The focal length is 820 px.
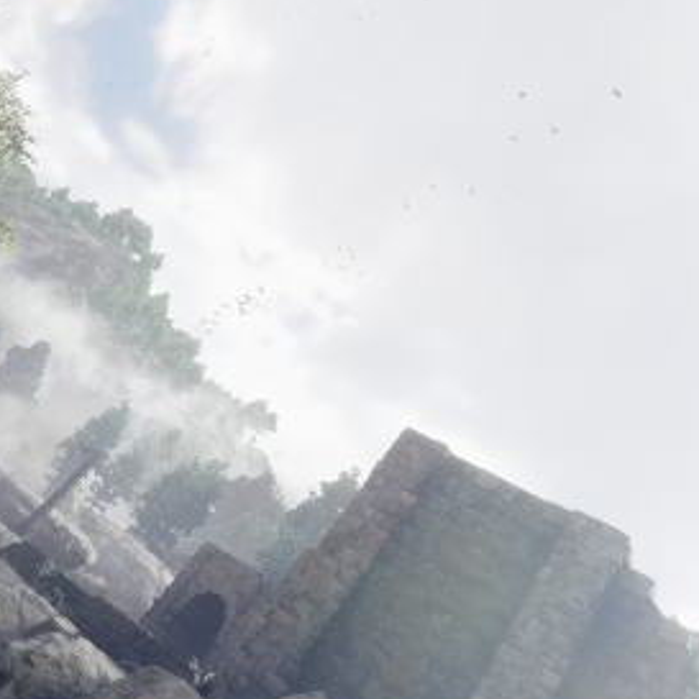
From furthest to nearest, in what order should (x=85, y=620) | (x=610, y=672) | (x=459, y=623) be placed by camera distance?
(x=85, y=620)
(x=459, y=623)
(x=610, y=672)

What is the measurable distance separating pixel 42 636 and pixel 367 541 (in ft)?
21.8

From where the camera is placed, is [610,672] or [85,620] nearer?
[610,672]

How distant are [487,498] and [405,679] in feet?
12.9

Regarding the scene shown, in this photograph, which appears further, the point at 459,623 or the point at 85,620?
the point at 85,620

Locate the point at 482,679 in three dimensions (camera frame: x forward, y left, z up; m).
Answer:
(16.63, -2.80, -6.12)

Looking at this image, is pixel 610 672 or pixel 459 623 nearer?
pixel 610 672

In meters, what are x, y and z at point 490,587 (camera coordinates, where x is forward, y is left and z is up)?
(17.86, -3.19, -4.83)

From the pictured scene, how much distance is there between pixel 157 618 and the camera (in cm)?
4080

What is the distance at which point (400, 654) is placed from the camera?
1781cm

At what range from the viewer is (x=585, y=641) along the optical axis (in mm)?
16593

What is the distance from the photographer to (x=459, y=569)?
18.3 metres

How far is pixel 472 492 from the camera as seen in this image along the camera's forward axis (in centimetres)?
1928

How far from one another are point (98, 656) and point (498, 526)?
8356 mm

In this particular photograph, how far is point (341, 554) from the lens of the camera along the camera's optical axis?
19220 millimetres

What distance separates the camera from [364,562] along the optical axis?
62.0 feet

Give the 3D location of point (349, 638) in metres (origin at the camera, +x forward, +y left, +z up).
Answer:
(18.37, -0.36, -5.72)

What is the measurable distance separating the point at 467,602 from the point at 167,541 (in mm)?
68378

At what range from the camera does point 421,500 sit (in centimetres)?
1964

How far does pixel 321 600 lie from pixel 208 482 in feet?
223

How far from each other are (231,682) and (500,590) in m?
5.54

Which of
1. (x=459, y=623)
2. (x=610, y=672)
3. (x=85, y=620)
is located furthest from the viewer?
(x=85, y=620)

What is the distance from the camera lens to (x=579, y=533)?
17.5 m
